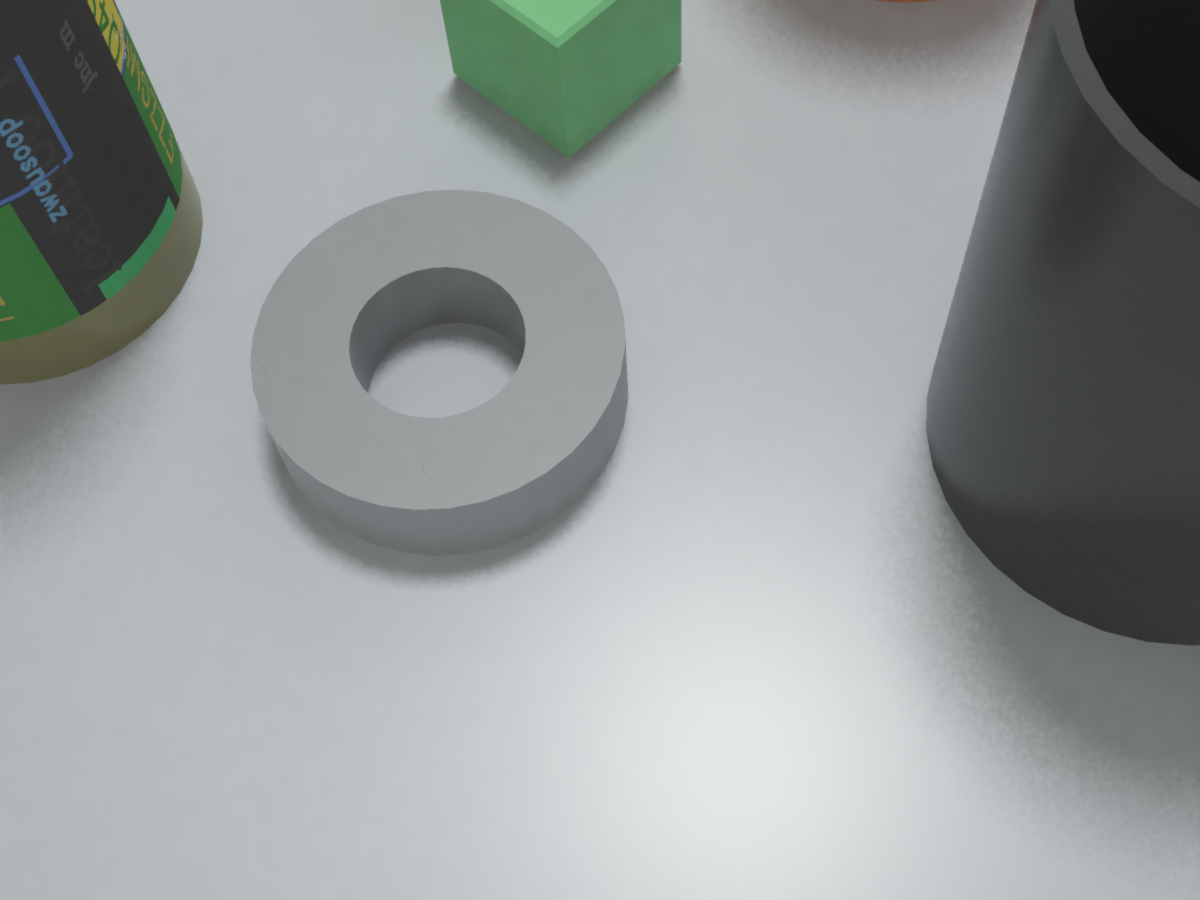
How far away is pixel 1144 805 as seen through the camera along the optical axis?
0.25 metres

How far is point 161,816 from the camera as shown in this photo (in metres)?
0.26

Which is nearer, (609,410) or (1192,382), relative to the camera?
(1192,382)

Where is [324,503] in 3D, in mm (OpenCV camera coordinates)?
(-49, 10, 275)

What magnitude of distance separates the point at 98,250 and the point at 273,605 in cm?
7.2

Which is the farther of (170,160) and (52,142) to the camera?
(170,160)

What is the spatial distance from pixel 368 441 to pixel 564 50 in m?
0.09

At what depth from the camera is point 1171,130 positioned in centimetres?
26.7

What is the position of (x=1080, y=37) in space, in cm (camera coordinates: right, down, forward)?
(5.8, -5.0, 18.7)

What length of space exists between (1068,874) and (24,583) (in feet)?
0.62

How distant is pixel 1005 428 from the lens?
0.790ft

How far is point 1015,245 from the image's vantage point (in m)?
0.21

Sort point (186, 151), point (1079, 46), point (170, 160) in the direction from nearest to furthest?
point (1079, 46), point (170, 160), point (186, 151)

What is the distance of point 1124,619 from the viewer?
0.26m

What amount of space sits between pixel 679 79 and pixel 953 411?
0.11 metres

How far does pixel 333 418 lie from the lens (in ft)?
0.89

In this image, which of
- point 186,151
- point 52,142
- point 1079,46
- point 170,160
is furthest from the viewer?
point 186,151

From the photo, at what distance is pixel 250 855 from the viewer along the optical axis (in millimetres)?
254

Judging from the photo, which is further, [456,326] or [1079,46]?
[456,326]

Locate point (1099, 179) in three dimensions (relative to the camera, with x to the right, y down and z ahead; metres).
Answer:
(0.061, -0.033, 0.186)

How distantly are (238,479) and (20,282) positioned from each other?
5.2 cm

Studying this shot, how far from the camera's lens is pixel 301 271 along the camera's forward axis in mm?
285

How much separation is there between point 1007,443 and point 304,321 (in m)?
0.13
